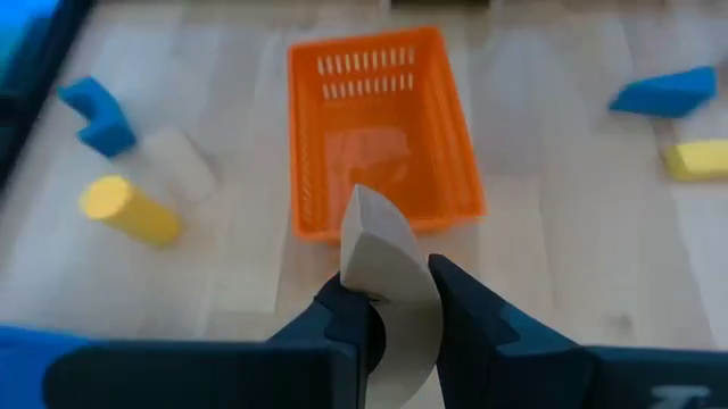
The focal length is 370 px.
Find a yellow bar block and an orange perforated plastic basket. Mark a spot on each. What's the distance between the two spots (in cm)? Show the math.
Yellow bar block: at (697, 159), depth: about 24.0 cm
Orange perforated plastic basket: at (381, 84), depth: about 28.3 cm
Offset across the image: about 21.6 cm
Depth offset = 28.3 - 24.0 = 4.3 cm
Distance = sqrt(offset across the image^2 + depth offset^2) = sqrt(21.6^2 + 4.3^2) = 22.0 cm
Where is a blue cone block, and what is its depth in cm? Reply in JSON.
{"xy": [667, 92], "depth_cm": 24.5}
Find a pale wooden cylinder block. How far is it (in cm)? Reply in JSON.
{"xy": [180, 167], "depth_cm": 29.0}
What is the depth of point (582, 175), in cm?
25.0
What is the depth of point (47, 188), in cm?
29.8
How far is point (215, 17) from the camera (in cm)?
35.1
